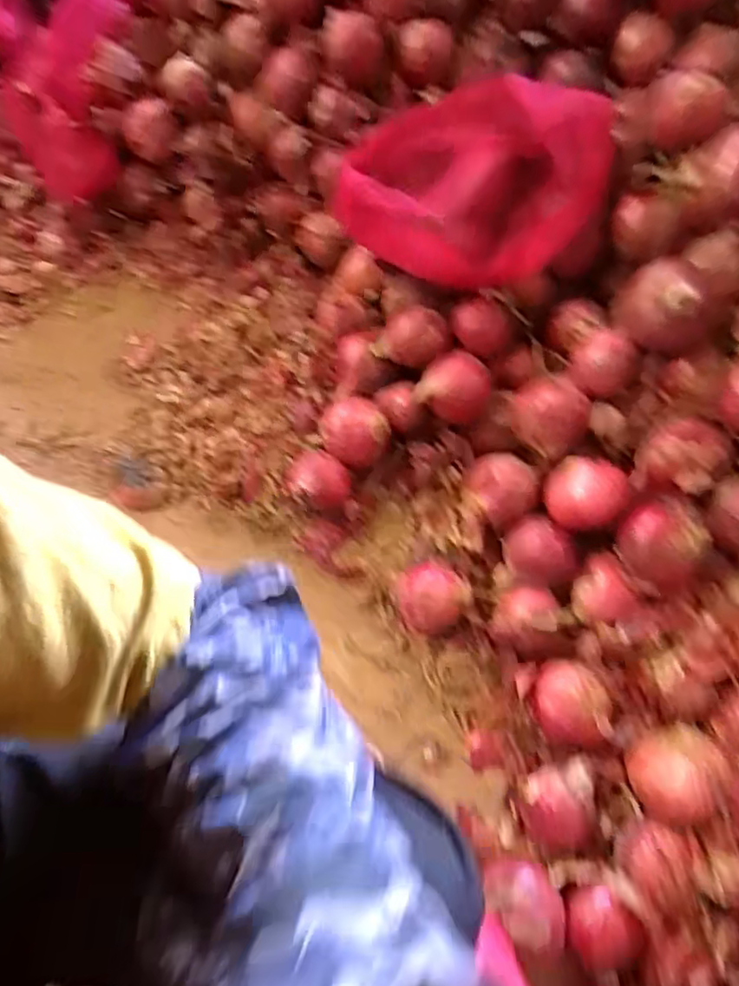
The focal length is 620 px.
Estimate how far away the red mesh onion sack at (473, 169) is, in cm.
71.3
